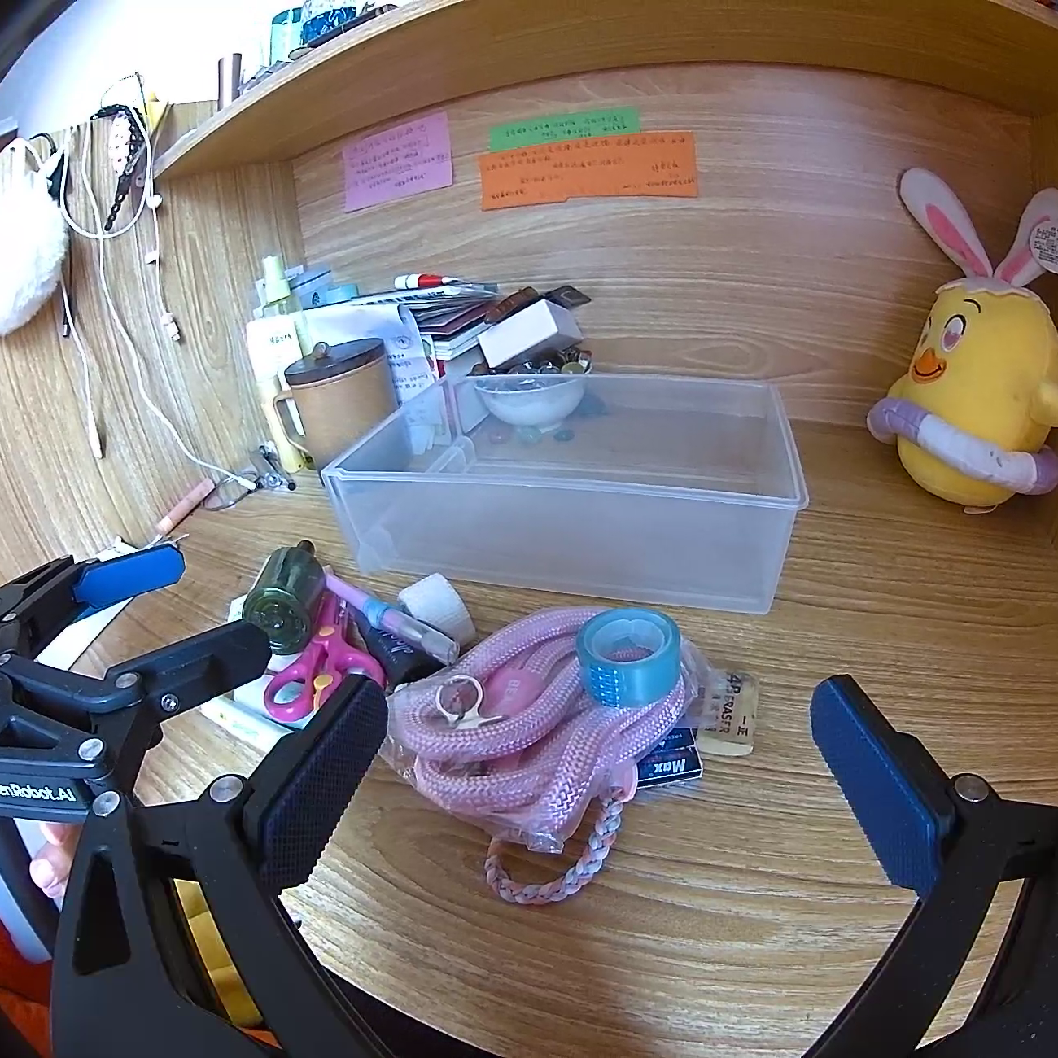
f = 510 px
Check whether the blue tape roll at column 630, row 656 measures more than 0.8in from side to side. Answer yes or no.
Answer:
yes
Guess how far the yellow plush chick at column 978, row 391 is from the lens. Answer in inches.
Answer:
I'd estimate 9.8in.
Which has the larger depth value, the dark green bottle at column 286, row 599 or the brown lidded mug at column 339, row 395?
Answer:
The brown lidded mug sits farther back.
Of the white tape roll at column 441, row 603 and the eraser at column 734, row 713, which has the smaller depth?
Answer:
The eraser, it seems.
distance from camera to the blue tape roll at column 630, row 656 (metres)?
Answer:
Around 0.186m.
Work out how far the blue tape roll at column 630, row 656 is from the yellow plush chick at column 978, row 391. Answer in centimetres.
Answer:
It's about 28.1cm.
